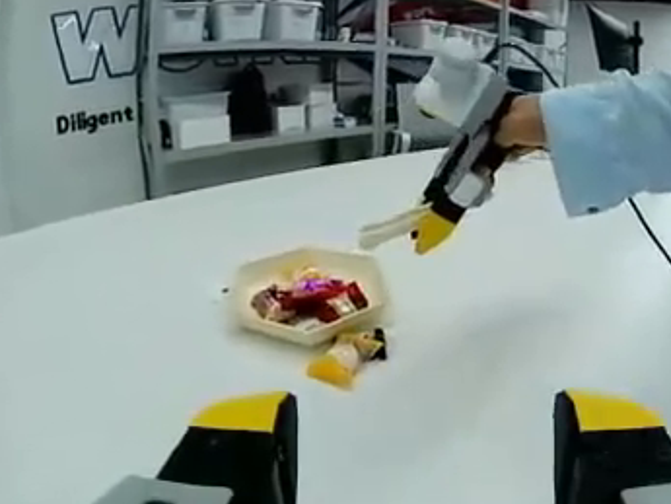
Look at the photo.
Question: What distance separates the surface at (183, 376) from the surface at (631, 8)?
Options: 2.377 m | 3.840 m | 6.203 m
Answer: 6.203 m

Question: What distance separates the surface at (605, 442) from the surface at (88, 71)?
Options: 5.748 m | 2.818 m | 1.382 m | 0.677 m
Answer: 2.818 m

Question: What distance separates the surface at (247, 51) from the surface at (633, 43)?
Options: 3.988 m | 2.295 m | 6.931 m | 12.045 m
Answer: 2.295 m

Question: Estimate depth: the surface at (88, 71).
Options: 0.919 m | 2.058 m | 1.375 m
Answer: 2.058 m

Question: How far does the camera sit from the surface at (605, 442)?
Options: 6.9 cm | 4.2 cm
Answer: 6.9 cm

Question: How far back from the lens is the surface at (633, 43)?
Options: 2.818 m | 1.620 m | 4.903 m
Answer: 1.620 m

